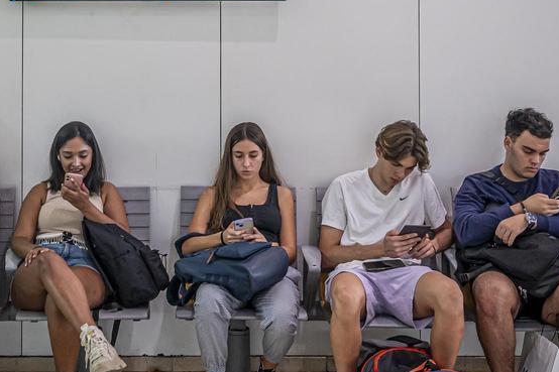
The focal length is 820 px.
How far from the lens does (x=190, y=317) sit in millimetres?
3843

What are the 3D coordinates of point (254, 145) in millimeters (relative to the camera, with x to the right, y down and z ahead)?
(-128, -205, 4189)

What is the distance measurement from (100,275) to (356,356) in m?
1.23

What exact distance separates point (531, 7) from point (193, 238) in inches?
88.9

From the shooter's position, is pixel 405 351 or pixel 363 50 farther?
pixel 363 50

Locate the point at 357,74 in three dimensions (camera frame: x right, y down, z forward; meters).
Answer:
(0.42, -0.61, 4.58)

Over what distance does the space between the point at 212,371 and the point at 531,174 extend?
1.77m

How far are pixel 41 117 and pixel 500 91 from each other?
2510mm

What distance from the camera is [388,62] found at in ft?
15.1

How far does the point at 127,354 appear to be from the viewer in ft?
14.8

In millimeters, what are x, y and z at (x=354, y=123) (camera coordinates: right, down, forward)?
(401, -344, 4596)

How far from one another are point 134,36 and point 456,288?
2086 mm

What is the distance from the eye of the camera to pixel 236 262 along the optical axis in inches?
149

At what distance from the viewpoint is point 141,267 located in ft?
12.6

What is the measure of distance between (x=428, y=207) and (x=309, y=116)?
31.6 inches

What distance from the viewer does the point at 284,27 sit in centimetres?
452

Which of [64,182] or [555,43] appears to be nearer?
[64,182]

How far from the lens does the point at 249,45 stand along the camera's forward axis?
4.49 metres

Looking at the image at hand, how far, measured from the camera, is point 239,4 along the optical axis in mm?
4465

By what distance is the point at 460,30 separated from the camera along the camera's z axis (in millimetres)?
4647

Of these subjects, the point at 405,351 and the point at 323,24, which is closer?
the point at 405,351
